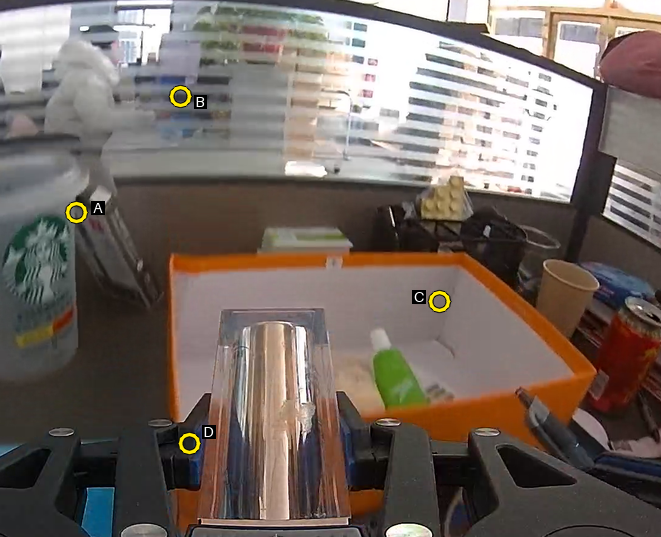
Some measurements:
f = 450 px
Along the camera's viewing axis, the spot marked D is 10 cm out.
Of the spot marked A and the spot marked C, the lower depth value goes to the spot marked A.
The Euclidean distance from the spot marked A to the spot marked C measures 37 cm.
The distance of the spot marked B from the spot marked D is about 44 cm.
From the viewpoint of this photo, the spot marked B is 45 cm away.
